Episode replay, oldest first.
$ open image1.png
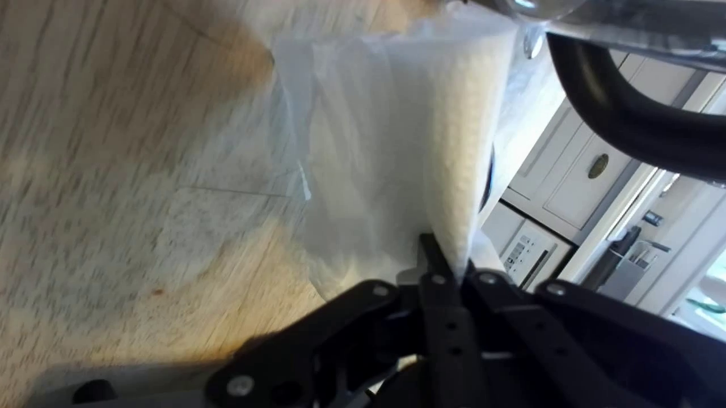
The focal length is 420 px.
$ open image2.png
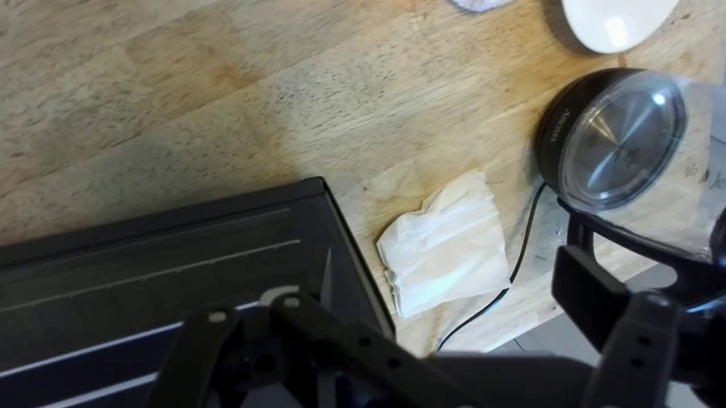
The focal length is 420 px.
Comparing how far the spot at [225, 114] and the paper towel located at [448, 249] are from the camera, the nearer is the spot at [225, 114].
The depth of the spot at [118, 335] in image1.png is 20.4 centimetres.
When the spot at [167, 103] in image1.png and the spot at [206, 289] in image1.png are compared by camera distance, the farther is the spot at [206, 289] in image1.png.
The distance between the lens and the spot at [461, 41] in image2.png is 38.3 centimetres.
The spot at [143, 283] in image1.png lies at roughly 19.6 centimetres from the camera.
